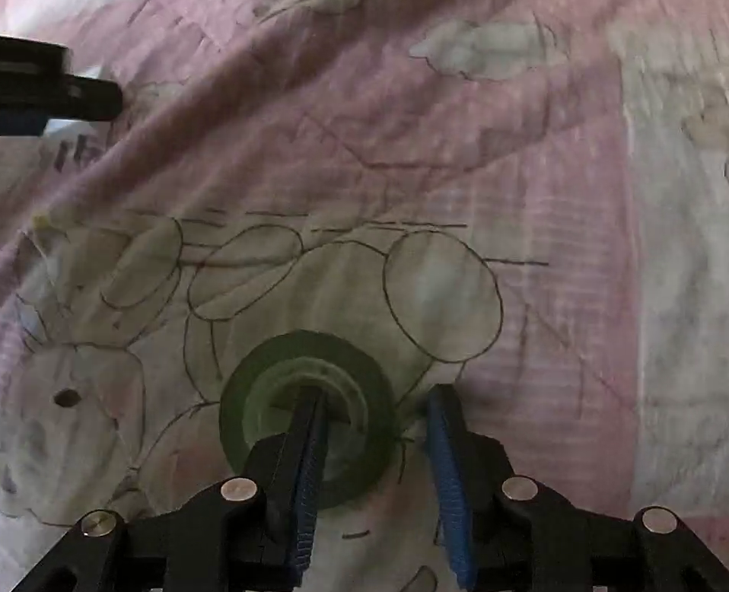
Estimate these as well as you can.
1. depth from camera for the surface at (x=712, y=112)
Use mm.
148 mm
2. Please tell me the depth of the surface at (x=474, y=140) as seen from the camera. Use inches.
6 in
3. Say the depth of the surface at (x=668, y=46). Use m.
0.17 m
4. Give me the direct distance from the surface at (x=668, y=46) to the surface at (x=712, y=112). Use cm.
4 cm
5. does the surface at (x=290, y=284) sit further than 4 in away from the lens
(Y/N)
Y
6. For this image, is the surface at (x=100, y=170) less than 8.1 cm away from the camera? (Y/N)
N
